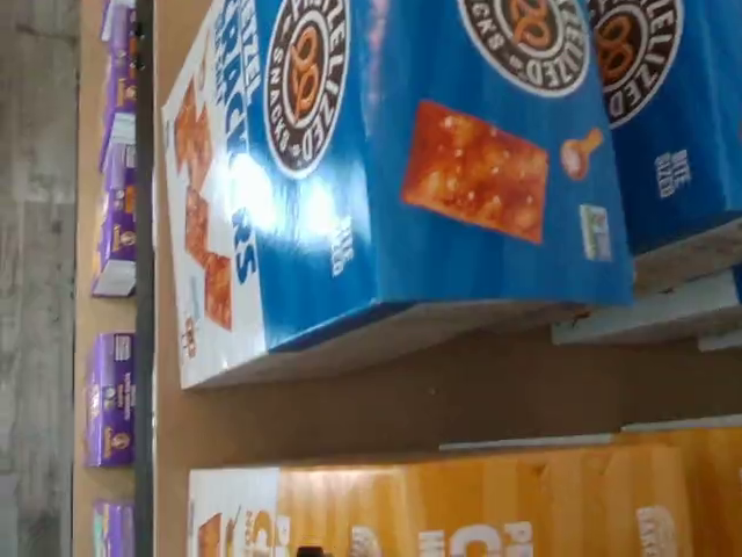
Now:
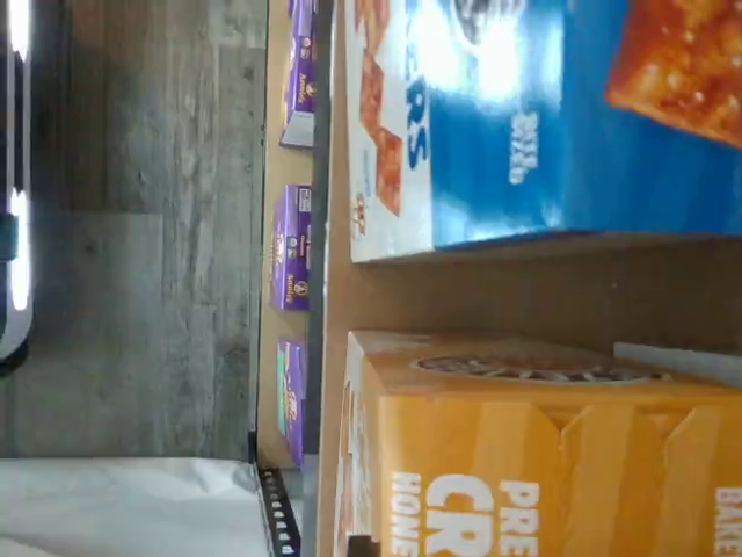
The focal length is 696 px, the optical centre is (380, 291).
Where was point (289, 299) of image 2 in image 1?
[107, 455]
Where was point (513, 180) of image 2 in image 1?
[335, 273]
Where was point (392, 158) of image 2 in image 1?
[221, 277]
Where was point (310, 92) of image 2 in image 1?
[125, 240]
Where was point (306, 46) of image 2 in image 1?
[120, 198]
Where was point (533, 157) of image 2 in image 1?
[350, 249]
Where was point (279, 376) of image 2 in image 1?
[97, 544]
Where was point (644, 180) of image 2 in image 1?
[438, 261]
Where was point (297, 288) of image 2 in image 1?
[115, 441]
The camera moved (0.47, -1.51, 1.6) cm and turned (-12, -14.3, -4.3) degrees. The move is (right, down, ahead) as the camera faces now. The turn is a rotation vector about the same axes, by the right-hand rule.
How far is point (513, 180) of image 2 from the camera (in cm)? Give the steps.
Same point in image 1: (335, 273)
Lens distortion: small
With the camera's turn undone = (335, 273) rotated by (12, 14.3, 4.3) degrees = (519, 125)
Disparity in y = 125 - 180 = -55 px
Pixels from centre = 125 - 291 = -166 px
Depth = (focal length * move down - pixels from centre * move ahead) / disparity = (696 * (-1.51) - (-166) * 1.6) / (-55) = (-1050.96 - (-265.6)) / (-55) = -785.36 / (-55) = 14.3 cm
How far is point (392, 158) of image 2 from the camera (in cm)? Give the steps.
Same point in image 1: (221, 277)
Lens distortion: small
With the camera's turn undone = (221, 277) rotated by (12, 14.3, 4.3) degrees = (403, 124)
Disparity in y = 124 - 158 = -34 px
Pixels from centre = 124 - 291 = -167 px
Depth = (focal length * move down - pixels from centre * move ahead) / disparity = (696 * (-1.51) - (-167) * 1.6) / (-34) = (-1050.96 - (-267.2)) / (-34) = -783.76 / (-34) = 23.1 cm
